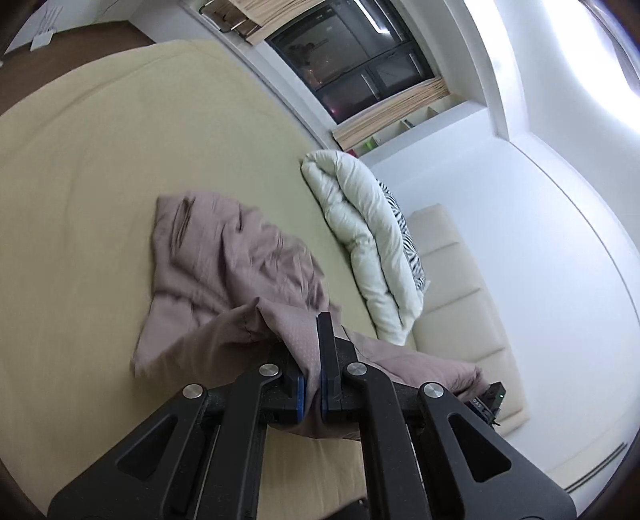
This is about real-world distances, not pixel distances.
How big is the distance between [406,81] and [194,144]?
11.056 ft

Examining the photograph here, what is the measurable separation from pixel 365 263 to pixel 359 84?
282.9 cm

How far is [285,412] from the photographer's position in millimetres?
69

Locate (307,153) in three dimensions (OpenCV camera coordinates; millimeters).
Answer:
(-59, -571, 1218)

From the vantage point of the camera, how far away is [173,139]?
421 mm

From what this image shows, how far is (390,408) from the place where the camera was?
0.202ft

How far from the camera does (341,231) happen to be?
1.095 metres

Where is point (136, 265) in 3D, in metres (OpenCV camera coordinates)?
(-0.242, 0.006, 0.262)

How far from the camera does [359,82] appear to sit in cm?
259.0

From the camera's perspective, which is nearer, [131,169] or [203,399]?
[203,399]

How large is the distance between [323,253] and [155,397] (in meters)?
0.694

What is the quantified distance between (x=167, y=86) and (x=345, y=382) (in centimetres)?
76.5

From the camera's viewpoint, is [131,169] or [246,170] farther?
[246,170]

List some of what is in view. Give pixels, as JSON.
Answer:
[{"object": "jacket", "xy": [240, 255]}]

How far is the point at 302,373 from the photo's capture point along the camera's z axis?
8.5 cm

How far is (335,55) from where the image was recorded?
227.5cm

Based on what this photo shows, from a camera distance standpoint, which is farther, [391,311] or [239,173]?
[391,311]

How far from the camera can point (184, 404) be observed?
6.1 centimetres
